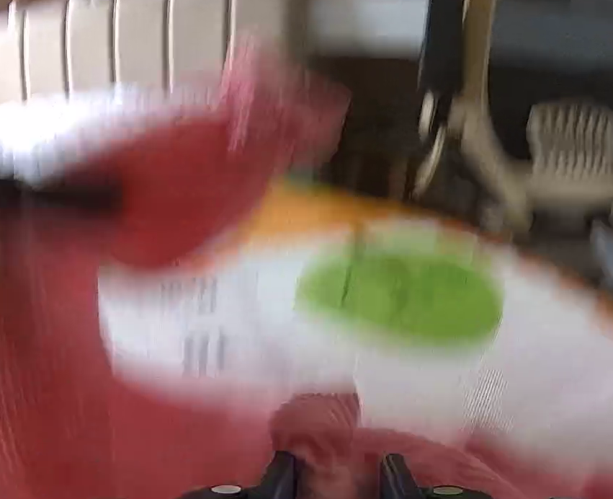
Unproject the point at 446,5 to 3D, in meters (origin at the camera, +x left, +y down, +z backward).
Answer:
(-0.206, -0.384, -0.755)

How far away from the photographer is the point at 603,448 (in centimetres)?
20.8

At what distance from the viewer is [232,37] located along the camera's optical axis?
4.439 feet

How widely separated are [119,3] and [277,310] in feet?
4.60

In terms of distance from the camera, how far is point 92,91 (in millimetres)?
1515

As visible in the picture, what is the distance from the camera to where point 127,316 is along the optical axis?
372mm

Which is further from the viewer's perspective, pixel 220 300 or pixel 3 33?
pixel 3 33

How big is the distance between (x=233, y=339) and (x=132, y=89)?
1363 millimetres

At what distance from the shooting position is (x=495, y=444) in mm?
219

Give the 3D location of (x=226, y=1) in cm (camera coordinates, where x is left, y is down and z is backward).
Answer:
(21.6, -66.8, -132.1)

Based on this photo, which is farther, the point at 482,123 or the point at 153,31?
the point at 153,31

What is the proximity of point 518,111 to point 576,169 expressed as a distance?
0.15m

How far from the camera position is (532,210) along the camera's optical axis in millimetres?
903

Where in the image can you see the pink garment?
[57, 428]

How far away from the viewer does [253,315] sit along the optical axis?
348 millimetres

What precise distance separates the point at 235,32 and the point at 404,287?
3.880 feet

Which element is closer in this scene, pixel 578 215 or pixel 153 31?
pixel 578 215

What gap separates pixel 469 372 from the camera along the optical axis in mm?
272
